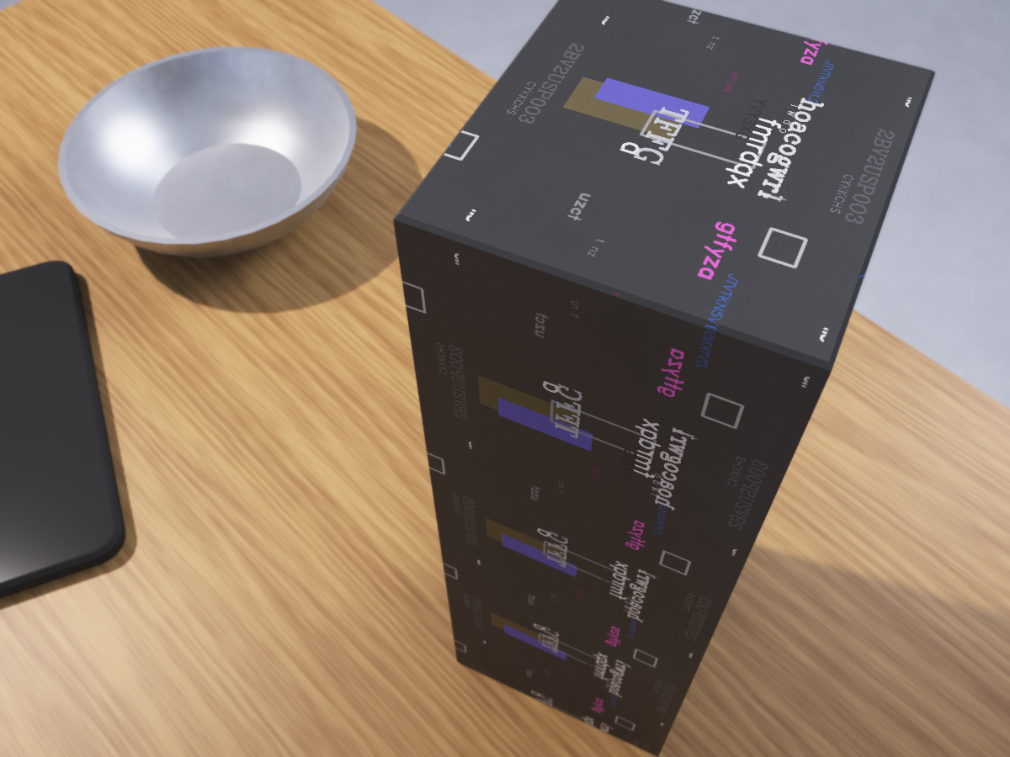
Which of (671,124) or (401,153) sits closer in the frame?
(671,124)

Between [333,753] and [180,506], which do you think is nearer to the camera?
[333,753]

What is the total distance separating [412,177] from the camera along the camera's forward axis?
45.1 cm

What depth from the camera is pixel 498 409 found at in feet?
0.598

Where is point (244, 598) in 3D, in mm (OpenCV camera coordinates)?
(-89, 75, 331)

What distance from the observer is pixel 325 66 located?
49.9 centimetres

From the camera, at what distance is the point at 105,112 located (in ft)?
1.420

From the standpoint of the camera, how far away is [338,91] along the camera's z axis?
1.413ft

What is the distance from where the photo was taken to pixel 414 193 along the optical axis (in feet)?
0.509

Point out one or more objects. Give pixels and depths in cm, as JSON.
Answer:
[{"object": "box", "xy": [635, 331], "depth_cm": 14.7}]

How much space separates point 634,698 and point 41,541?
0.209 meters

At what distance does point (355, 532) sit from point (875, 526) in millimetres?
184

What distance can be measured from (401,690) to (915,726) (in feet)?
0.532

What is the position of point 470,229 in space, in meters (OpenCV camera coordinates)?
(-0.005, -0.023, 0.150)

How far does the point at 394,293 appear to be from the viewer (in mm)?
409

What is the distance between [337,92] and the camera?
43.0 cm

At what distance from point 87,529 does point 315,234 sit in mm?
161
